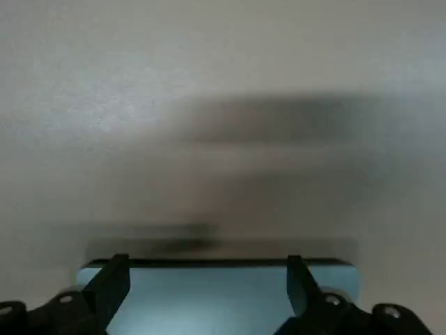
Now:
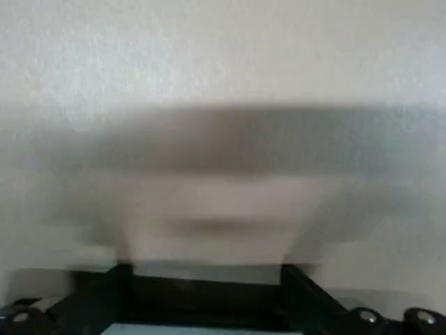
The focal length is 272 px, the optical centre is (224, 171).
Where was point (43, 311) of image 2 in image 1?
on the gripper
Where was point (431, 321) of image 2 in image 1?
on the gripper
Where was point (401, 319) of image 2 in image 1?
on the gripper
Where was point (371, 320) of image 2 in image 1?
on the gripper
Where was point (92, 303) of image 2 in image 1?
on the gripper
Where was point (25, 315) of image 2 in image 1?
on the gripper
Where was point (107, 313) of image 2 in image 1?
on the gripper
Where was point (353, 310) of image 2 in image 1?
on the gripper
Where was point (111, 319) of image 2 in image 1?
on the gripper
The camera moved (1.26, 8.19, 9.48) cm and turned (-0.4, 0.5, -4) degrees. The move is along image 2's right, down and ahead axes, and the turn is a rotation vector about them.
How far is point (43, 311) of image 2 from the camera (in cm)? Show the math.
In image 1: it moves with the camera, so can't triangulate
Estimated depth ≈ 9.3 cm
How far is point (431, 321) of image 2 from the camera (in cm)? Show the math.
In image 1: it moves with the camera, so can't triangulate
Estimated depth ≈ 8.6 cm
